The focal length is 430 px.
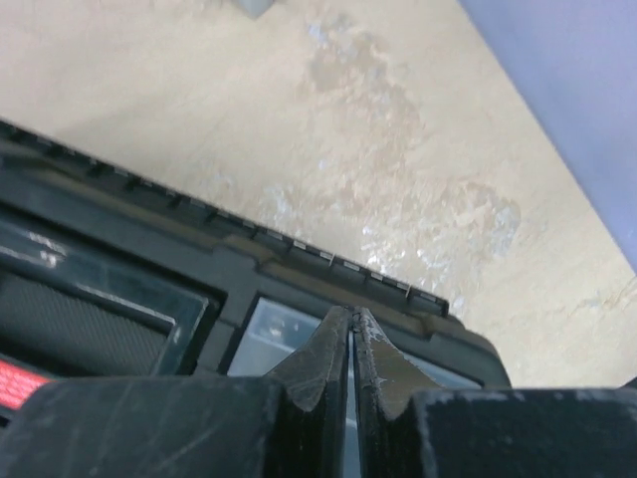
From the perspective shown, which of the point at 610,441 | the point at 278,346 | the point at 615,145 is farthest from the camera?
the point at 615,145

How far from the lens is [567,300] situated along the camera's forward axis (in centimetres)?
38.7

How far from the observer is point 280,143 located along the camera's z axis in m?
0.42

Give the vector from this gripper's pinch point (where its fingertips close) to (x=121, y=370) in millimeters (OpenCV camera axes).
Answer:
(-91, 26, 35)

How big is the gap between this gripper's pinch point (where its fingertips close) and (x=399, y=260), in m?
0.26

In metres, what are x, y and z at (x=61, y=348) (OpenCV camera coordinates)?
(-0.105, 0.045, 0.184)

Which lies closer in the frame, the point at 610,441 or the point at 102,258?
the point at 610,441

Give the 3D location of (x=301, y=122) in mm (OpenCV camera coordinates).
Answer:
(-16, -111, 420)

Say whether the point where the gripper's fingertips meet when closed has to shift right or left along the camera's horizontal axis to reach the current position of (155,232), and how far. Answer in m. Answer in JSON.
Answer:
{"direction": "left", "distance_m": 0.081}

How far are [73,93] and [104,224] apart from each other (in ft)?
0.98

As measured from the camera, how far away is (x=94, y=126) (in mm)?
417

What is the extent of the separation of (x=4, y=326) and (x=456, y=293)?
0.33 m

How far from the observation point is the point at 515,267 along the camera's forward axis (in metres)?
0.39

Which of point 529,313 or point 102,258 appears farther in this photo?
point 529,313

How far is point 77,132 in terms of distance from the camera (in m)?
0.42

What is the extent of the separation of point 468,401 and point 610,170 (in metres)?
0.46

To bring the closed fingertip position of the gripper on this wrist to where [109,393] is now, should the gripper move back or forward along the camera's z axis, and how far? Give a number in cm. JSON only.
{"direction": "back", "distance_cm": 11.3}

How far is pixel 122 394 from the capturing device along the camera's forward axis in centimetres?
3.4

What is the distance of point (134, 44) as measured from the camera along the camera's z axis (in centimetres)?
43.3

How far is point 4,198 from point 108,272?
5.4cm

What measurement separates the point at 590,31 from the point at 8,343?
450mm

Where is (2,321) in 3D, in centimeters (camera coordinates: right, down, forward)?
(-12.9, 3.4, 18.7)

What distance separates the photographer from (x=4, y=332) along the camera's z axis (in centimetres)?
18.7

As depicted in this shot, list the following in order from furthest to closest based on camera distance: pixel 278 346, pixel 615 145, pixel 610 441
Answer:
pixel 615 145
pixel 278 346
pixel 610 441

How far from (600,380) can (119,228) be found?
413 mm

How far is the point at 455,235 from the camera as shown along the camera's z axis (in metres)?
0.40

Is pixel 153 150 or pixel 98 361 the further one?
pixel 153 150
